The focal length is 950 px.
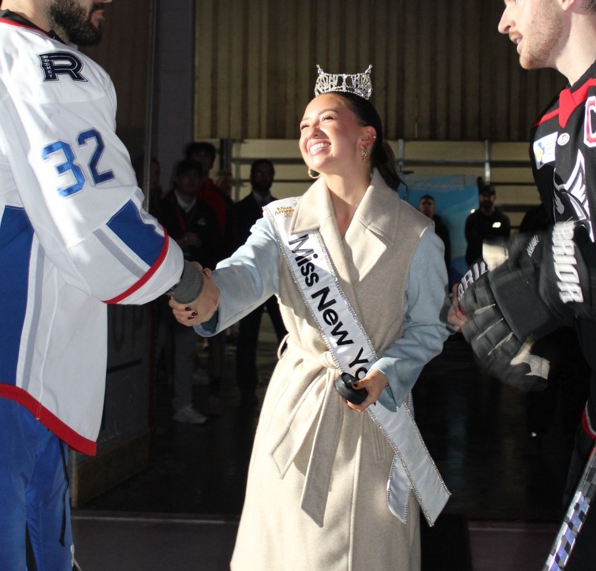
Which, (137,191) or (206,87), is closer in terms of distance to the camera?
(137,191)

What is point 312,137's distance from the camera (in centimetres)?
237

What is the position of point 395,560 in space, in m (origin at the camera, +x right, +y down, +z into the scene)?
(0.23, 0.65, 2.21)

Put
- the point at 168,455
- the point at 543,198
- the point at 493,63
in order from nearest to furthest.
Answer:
the point at 543,198
the point at 168,455
the point at 493,63

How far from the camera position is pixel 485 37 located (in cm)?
1254

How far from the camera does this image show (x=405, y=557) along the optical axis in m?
2.23

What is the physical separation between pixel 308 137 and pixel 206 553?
199 cm

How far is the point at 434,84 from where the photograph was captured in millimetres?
12793

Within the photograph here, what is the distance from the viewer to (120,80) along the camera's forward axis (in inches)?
178

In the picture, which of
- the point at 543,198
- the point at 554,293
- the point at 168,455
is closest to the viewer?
the point at 554,293

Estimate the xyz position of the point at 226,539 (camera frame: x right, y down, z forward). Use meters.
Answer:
(-0.29, 1.04, 3.88)

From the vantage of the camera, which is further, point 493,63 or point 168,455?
point 493,63

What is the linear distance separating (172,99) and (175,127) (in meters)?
0.27

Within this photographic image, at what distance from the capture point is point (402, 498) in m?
2.24

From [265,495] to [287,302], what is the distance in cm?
47

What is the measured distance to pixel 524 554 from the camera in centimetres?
366

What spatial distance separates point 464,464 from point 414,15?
28.5 ft

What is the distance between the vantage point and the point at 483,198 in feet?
31.0

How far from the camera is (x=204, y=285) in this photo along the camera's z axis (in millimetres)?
2080

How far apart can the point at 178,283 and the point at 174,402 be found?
435 cm

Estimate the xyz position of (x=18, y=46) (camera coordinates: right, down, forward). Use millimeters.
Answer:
(-508, -434, 1758)

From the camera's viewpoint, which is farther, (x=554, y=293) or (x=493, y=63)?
(x=493, y=63)

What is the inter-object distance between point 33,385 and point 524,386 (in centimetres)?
96
